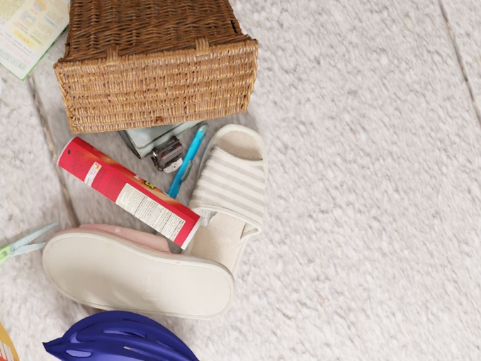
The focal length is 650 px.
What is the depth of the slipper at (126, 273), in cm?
91.2
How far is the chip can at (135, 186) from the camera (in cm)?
90.6
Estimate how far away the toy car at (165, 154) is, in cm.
92.0
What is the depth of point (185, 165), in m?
0.948
